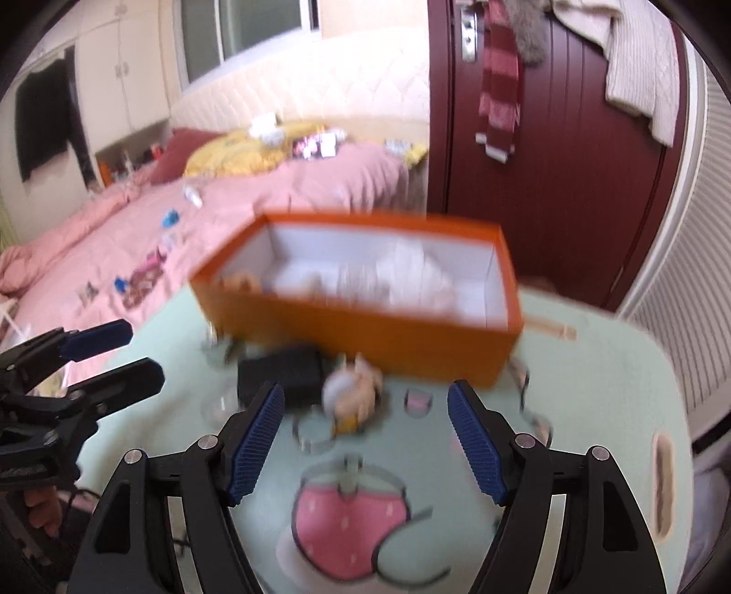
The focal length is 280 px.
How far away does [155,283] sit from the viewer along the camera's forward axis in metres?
0.403

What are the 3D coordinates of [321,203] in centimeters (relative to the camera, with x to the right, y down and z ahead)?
(-9.1, -22.1, 55.2)

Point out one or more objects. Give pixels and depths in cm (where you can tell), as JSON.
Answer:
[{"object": "small plush toy", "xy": [238, 283]}, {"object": "black pouch", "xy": [283, 370], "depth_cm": 17.6}, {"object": "pig figure keychain", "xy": [352, 389], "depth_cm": 16.0}]

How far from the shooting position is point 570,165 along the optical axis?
1.884ft

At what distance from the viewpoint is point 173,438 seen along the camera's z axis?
160mm

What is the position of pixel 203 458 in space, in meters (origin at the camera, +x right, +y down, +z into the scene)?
(-0.045, 0.042, 0.061)

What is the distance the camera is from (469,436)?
0.280ft

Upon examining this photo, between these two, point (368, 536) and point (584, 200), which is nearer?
point (368, 536)

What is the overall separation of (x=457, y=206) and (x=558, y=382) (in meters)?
0.834

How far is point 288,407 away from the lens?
0.178 metres

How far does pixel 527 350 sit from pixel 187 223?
73.4 centimetres

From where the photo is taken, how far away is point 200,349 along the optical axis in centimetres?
22.7

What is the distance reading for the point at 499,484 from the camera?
0.058 meters

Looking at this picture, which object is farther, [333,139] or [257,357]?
[333,139]

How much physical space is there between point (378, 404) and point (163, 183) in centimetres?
149.0

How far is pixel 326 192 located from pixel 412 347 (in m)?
0.510

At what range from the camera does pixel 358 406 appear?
15.9 centimetres

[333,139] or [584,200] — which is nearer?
[584,200]
